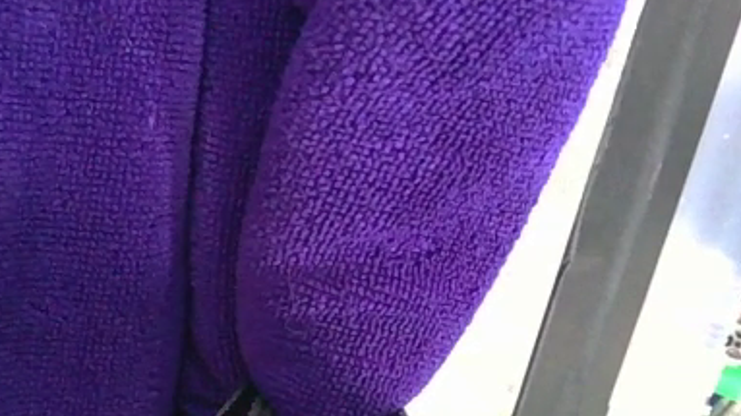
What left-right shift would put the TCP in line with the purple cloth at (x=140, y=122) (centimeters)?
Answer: 2.5 cm left.
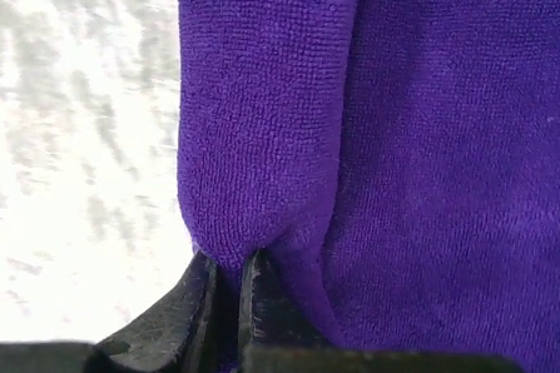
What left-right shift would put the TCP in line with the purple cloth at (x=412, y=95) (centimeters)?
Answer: 4.9 cm right.
